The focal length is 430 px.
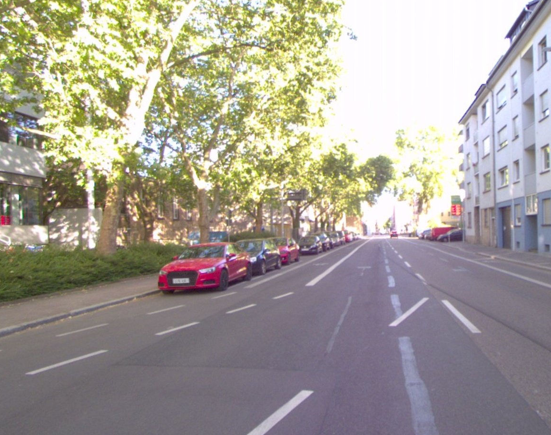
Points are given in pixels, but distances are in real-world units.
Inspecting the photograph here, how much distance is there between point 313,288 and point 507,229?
21.3m

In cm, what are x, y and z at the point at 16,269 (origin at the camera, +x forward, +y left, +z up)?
(1342, 653, -143)

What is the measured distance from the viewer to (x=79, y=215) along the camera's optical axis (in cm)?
4184

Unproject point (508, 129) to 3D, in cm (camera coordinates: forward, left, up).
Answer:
(2625, -1565, 591)

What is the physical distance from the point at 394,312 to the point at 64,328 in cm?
672

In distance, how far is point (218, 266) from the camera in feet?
43.0

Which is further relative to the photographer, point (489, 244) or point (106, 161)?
point (489, 244)

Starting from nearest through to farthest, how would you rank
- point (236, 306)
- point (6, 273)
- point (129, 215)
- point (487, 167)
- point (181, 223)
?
point (236, 306), point (6, 273), point (487, 167), point (129, 215), point (181, 223)

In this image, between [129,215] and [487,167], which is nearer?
[487,167]

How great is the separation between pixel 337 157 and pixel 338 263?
17.8 m

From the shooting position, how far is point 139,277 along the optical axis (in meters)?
17.1

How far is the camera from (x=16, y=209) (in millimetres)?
31324

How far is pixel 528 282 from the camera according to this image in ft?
39.3

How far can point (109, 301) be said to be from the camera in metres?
12.7

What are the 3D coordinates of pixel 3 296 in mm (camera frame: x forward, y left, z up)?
(11822, 6039, -1898)

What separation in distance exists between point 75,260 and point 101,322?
5.81 m

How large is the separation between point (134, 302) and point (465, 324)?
9013 millimetres

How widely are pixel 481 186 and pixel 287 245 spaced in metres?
20.4

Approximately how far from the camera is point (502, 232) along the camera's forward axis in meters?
28.9

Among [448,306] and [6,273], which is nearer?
[448,306]

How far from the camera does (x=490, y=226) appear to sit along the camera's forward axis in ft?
103

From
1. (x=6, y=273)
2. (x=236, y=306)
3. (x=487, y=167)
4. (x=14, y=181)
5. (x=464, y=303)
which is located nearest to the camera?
(x=464, y=303)

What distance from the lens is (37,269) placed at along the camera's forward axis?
13213 millimetres
